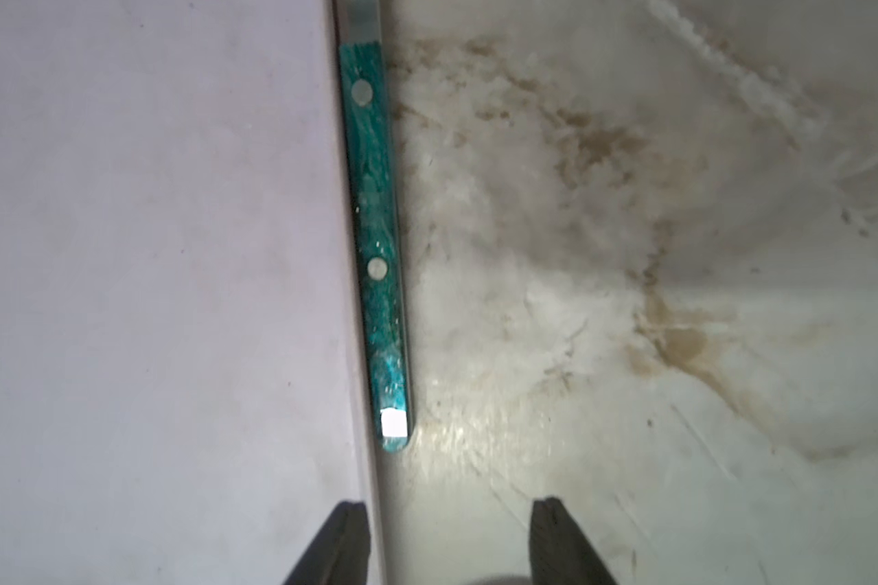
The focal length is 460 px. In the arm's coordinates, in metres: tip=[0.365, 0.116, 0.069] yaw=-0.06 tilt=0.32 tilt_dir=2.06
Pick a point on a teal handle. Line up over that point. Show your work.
Teal handle: at (366, 110)
Going straight down, the gripper lands at: (484, 394)
Offset right in the image ≈ -0.033 m
Offset up in the image ≈ 0.081 m
Image right, in the arm's axes = (cos(yaw), sin(yaw)) = (cos(-0.06), sin(-0.06)) = (0.998, -0.060)
Image up, in the arm's axes = (-sin(yaw), cos(yaw)) = (0.060, 0.998)
Move = offset right × image right + offset up × image up = -0.033 × (0.998, -0.060) + 0.081 × (0.060, 0.998) = (-0.028, 0.083) m
Target = tip + move = (0.365, 0.116) + (-0.028, 0.083) = (0.337, 0.199) m
Distance to move = √((-0.028)² + 0.083²) = 0.088 m
Lined up to begin with (within 0.02 m)? 0.088 ≥ 0.02, so no
